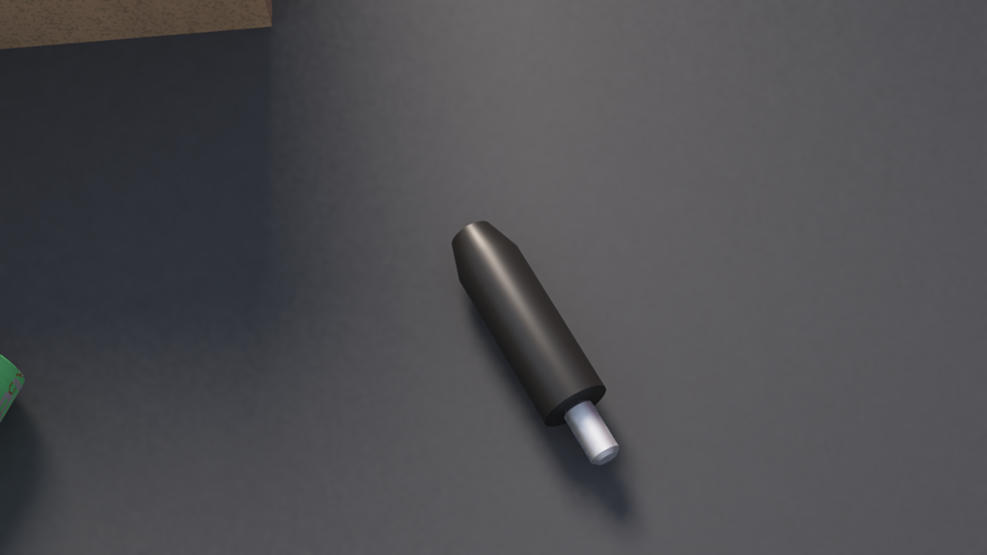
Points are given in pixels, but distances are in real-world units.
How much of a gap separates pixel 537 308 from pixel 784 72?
76 mm

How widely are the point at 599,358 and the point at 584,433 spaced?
0.020 m

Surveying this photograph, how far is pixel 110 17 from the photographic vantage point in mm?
297

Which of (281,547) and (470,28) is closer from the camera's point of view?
(281,547)

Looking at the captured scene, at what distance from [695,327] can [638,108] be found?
0.048 metres

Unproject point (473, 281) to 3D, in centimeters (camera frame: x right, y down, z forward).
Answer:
(-0.4, 0.1, 26.5)

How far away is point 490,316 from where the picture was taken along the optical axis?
0.263m

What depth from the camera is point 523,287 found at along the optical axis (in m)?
0.262

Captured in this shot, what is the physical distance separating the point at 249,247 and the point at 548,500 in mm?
75

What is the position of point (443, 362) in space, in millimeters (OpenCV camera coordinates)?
(-9, 16, 269)

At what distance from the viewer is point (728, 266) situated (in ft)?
0.905

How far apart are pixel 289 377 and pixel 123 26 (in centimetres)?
8.5

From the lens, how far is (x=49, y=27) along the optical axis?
0.979ft

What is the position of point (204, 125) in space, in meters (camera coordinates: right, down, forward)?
(-0.057, -0.030, 0.294)

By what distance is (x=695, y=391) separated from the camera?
0.870 ft

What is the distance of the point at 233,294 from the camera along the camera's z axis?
277 millimetres

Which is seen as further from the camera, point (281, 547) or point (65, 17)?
point (65, 17)

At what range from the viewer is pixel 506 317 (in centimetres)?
26.0

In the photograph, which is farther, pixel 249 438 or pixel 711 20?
pixel 711 20

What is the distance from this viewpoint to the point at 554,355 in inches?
10.07
